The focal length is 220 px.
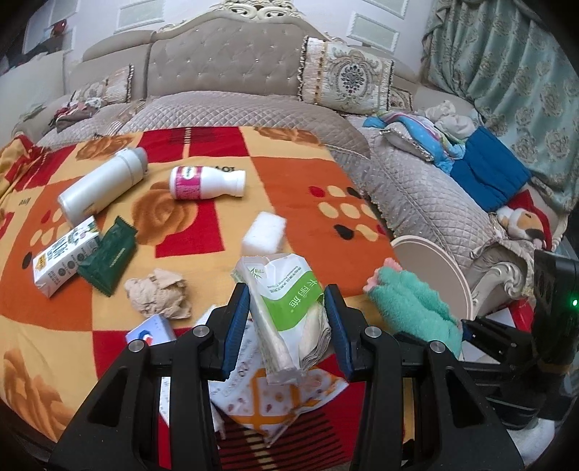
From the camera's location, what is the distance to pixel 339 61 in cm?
110.8

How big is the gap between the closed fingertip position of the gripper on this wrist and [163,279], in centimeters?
12.7

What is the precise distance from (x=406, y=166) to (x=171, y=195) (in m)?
1.029

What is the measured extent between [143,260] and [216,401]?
182 millimetres

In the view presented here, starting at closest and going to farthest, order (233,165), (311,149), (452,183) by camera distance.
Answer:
(233,165) < (311,149) < (452,183)

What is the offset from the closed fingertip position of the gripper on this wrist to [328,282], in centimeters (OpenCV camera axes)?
(4.9, 1.9, 12.6)

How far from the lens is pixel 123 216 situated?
26.8 cm

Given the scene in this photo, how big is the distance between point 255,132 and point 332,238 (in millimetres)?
378

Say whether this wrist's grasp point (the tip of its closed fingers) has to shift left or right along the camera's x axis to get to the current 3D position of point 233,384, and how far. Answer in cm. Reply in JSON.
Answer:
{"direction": "left", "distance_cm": 4.3}

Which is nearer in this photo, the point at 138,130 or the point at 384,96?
the point at 138,130

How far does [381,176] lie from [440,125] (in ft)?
1.778

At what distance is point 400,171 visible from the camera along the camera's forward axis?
3.161ft

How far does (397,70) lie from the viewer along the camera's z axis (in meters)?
1.345

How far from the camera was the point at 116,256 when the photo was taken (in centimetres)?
20.4

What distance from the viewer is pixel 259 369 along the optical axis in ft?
0.500

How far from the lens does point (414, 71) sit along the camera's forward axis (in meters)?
1.435

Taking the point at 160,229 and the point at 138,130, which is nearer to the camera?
the point at 160,229

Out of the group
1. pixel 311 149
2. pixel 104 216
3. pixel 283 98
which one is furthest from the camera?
pixel 283 98

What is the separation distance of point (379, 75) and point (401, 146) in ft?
2.380

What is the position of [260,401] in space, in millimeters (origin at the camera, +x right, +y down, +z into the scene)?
(-20, 124, 134)

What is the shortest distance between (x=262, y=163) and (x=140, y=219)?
0.248 meters

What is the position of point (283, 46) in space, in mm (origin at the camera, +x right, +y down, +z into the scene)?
(-23, -1275, 1096)

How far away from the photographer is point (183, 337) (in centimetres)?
7.2

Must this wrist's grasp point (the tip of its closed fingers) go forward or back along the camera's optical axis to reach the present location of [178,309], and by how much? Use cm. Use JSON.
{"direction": "forward", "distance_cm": 5.6}

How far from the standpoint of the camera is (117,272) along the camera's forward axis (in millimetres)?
200

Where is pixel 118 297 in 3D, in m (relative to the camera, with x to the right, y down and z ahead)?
(-0.187, 0.067, 0.190)
